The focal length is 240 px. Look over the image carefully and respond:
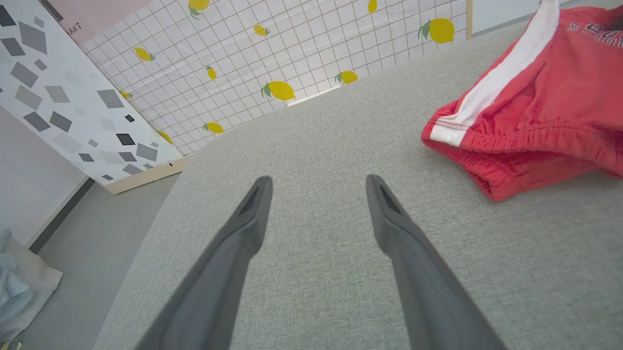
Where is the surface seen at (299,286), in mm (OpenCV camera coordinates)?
(-9, 93, 181)

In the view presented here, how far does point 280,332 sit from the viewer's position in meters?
0.165

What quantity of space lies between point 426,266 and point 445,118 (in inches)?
6.06

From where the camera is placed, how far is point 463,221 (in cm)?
16.5

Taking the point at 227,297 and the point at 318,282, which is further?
the point at 318,282

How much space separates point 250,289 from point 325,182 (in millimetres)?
117

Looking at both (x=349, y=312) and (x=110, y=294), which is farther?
(x=110, y=294)

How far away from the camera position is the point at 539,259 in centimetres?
13.4

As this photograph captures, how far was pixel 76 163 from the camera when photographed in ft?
3.783

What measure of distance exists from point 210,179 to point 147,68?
77.0cm

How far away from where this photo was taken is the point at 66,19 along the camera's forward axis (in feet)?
2.383

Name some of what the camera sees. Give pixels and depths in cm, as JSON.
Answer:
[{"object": "lemon-patterned tiled panel", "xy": [292, 48], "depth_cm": 81.9}, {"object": "grey-speckled board", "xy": [73, 97], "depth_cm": 91.4}]

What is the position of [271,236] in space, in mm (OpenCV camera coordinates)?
(-36, 67, 223)

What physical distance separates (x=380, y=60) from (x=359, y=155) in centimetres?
73.4

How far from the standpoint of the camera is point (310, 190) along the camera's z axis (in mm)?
242

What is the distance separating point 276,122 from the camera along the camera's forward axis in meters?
0.392

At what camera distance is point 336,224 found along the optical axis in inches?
8.00
